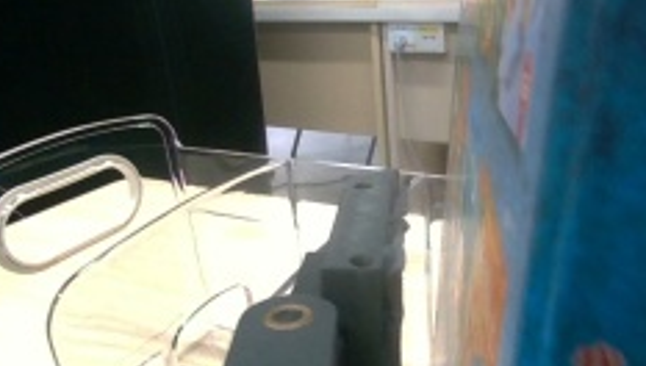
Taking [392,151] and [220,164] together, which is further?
[392,151]

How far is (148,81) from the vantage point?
1.56 m

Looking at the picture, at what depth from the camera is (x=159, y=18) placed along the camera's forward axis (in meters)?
1.50

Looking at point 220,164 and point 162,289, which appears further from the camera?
point 220,164

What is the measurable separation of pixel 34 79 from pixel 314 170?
4.319 ft

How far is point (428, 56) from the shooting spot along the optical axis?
164.3cm

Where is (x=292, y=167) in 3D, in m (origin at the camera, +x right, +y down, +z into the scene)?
(-0.014, -0.008, 0.318)

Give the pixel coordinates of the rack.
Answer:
(76, 262)

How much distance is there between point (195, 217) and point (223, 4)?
52.03 inches

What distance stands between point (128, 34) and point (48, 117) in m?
0.28

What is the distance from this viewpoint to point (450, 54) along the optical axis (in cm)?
160.6

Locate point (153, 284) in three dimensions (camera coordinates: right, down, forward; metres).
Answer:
(-0.074, 0.045, 0.282)

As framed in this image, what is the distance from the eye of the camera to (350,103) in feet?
6.01

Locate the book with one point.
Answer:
(616, 123)

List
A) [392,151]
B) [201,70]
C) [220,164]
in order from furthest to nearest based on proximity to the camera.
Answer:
[392,151] → [201,70] → [220,164]

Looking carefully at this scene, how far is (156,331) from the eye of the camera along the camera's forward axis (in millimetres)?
284

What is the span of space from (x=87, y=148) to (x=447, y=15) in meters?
1.39

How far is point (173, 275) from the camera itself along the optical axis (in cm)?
29.2

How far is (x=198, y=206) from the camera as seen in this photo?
304 mm
